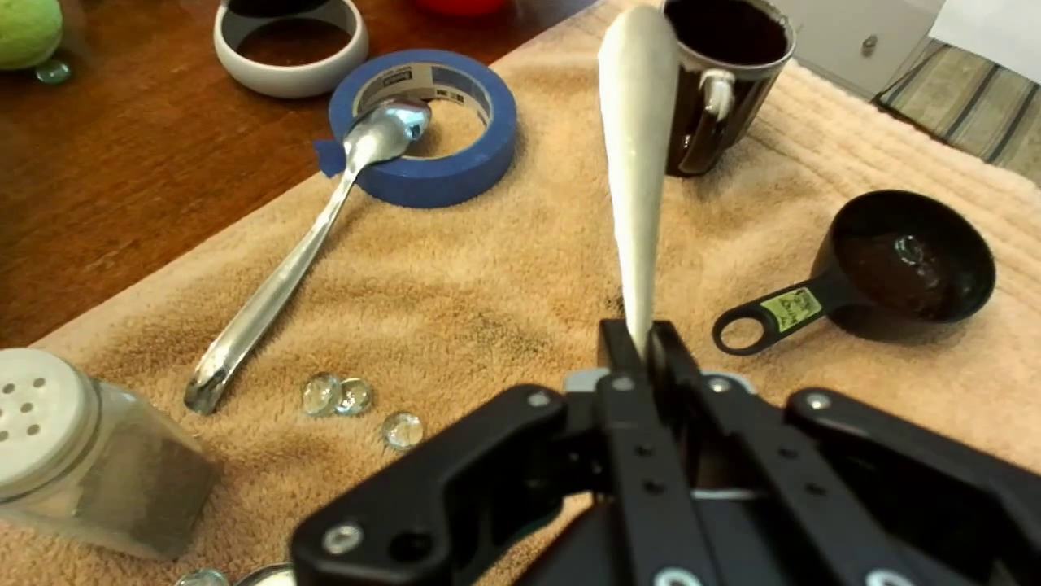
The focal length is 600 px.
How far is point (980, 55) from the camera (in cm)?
111.3
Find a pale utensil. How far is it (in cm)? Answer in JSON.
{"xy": [638, 137], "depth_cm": 17.4}
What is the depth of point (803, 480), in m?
0.091
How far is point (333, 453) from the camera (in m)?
0.261
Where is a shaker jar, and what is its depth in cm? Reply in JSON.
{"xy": [137, 480], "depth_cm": 19.6}
